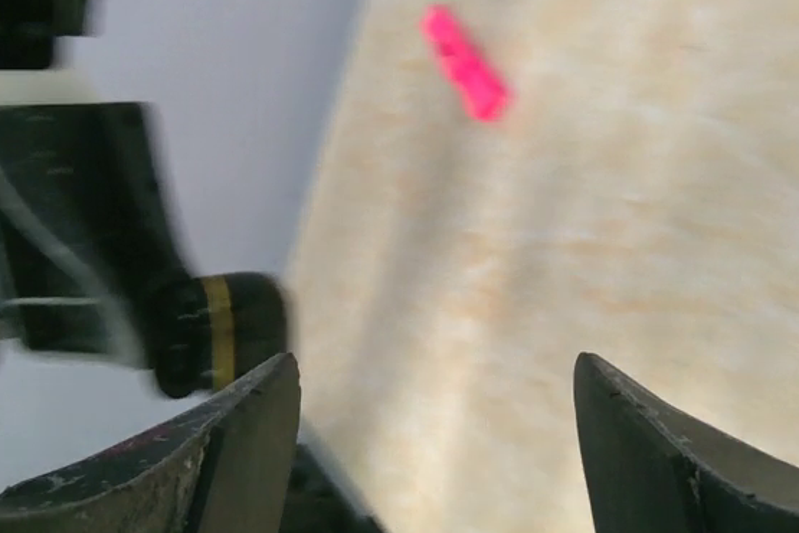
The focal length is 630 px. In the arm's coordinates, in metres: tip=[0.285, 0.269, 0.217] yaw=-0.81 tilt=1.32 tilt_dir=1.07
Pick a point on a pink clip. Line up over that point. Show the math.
Pink clip: pixel (472, 77)
Where the gripper would land: (795, 415)
Offset right in the image ≈ -0.190 m
Offset up in the image ≈ 0.272 m
Image right, in the arm's axes = (cos(yaw), sin(yaw)) = (cos(-0.81), sin(-0.81)) = (0.689, -0.724)
Image up, in the arm's axes = (-sin(yaw), cos(yaw)) = (0.724, 0.689)
Move = offset right · image right + offset up · image up = -0.190 · (0.689, -0.724) + 0.272 · (0.724, 0.689) = (0.066, 0.325) m
Target = tip + move = (0.285, 0.269) + (0.066, 0.325) = (0.351, 0.594) m
Length of the move = √(0.066² + 0.325²) = 0.332 m
Already lined up (within 0.02 m)? 0.332 ≥ 0.02, so no
